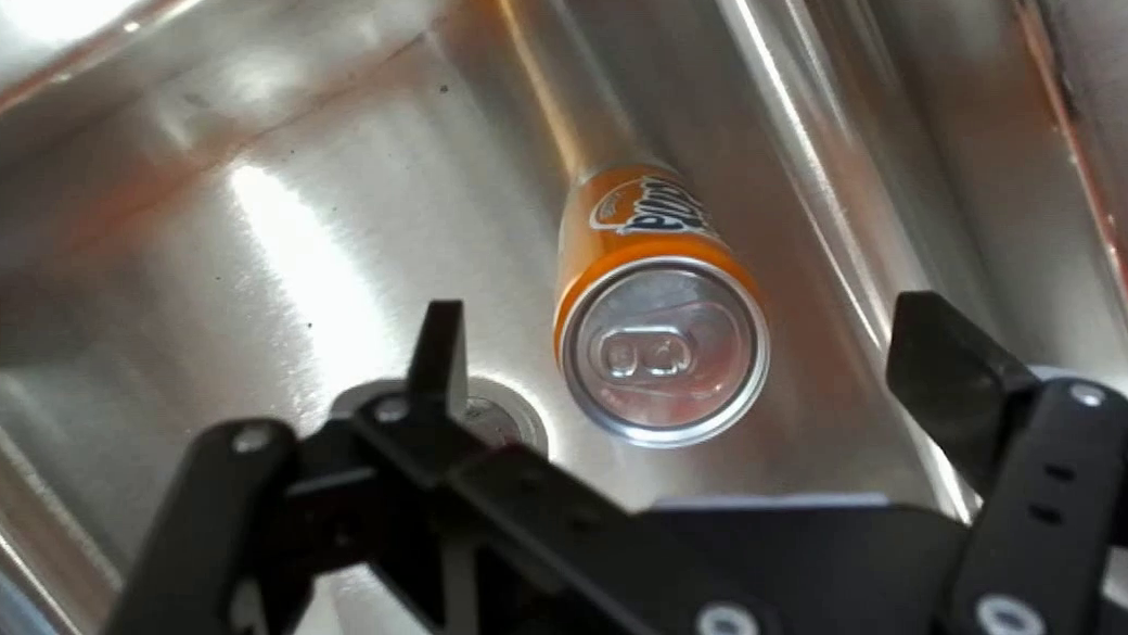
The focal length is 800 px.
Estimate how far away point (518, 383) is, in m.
0.309
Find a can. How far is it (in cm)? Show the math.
Position in the image: (658, 314)
Edges: (557, 363), (733, 257)
Size in pixels = √((733 − 557)² + (363 − 257)²) = 205 px
Physical size ≈ 4.8 cm
Distance = focal length × physical size ÷ size in pixels = 800 × 4.8 ÷ 205 = 18.7 cm
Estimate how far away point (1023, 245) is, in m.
0.241
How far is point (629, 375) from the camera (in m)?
0.192
